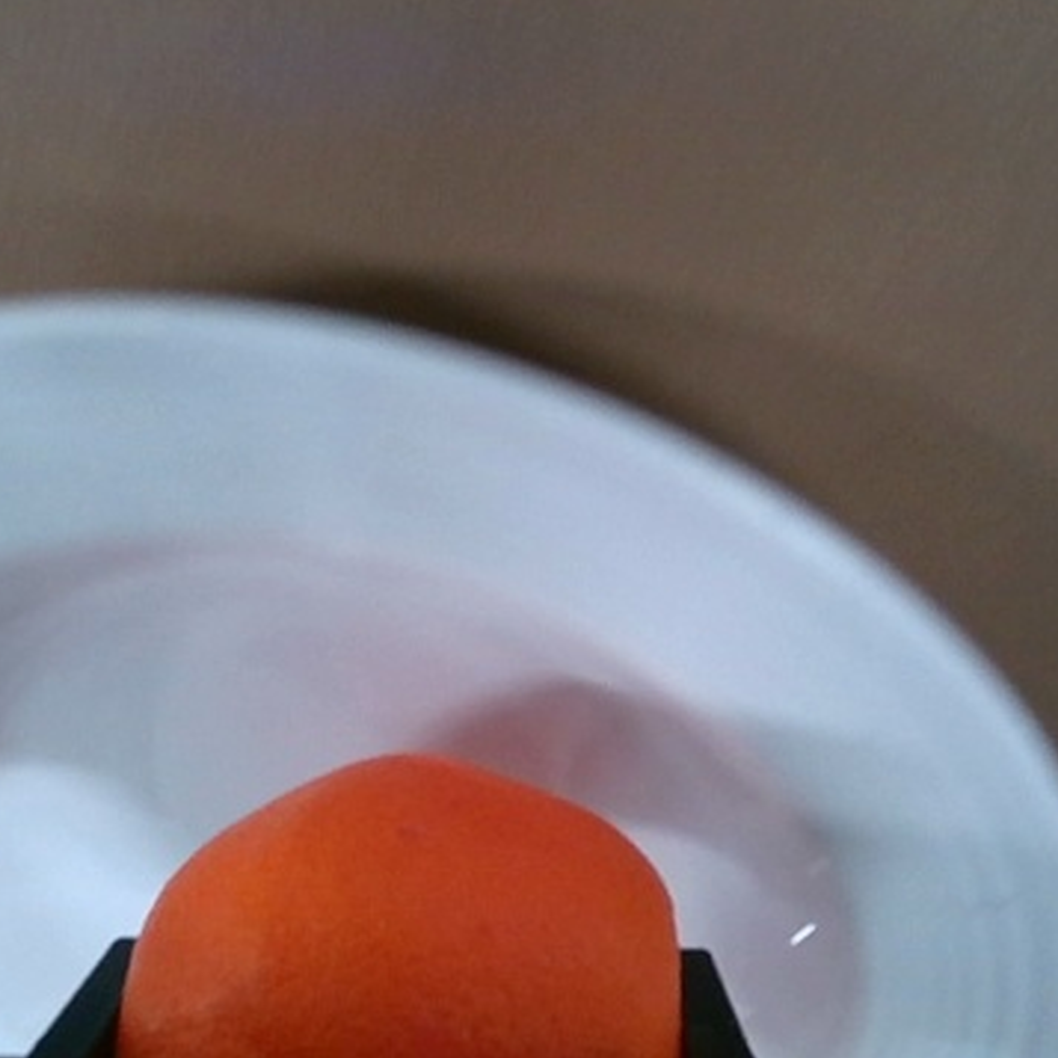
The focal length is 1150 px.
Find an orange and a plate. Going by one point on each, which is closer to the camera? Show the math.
Orange: pixel (398, 1017), depth ~ 11.6 cm
Plate: pixel (10, 588), depth ~ 14.7 cm
Compare the depths: 11.6 < 14.7
Answer: orange
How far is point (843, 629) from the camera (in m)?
0.125
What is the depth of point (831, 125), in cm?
11.4
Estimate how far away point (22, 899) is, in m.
0.189
